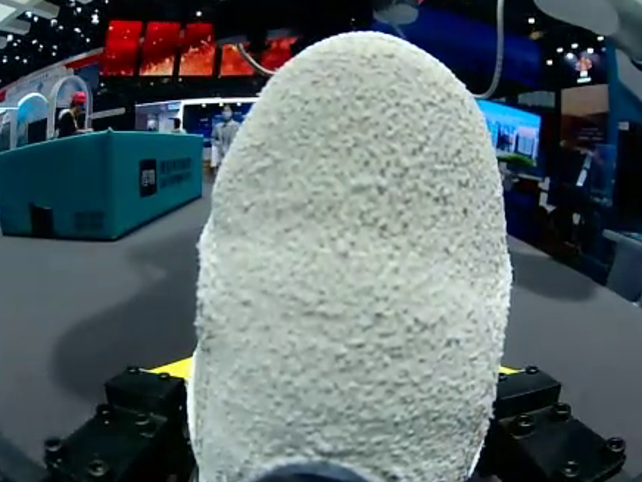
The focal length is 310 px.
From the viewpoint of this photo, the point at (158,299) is 21.7 cm away.
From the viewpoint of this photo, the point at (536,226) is 306.7 cm away.
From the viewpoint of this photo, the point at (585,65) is 281.2 cm away.
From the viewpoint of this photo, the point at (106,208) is 33.0 cm away.
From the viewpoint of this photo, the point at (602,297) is 23.1 cm away.
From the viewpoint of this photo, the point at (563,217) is 300.3 cm away.
